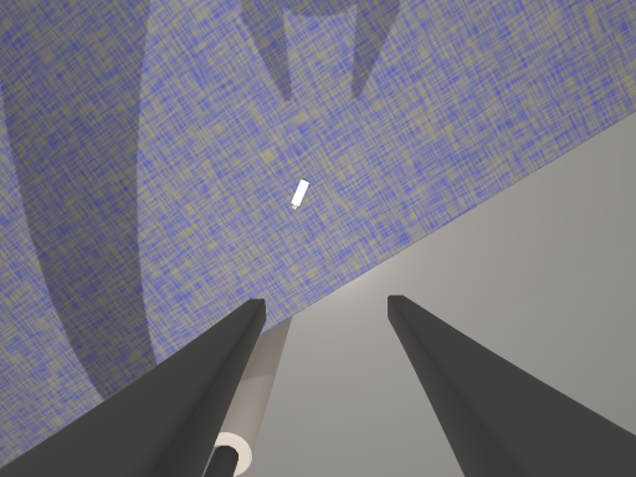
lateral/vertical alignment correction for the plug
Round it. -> 4 centimeters to the left; 5 centimeters up
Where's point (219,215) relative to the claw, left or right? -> left
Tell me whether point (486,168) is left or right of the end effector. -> right
